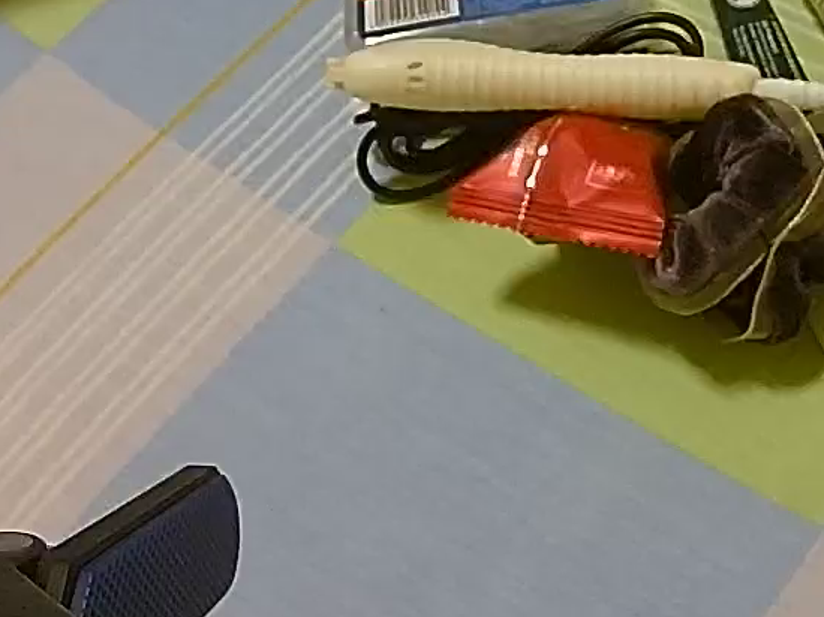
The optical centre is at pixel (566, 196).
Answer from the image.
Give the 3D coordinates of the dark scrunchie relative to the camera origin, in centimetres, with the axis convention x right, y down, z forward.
(3.9, 0.5, 24.5)
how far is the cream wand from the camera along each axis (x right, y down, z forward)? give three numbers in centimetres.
(-0.5, -2.9, 28.2)
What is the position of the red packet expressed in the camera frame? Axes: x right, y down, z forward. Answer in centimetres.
(-0.1, -0.3, 26.1)
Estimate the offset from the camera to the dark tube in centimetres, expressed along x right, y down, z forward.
(5.0, -5.3, 32.7)
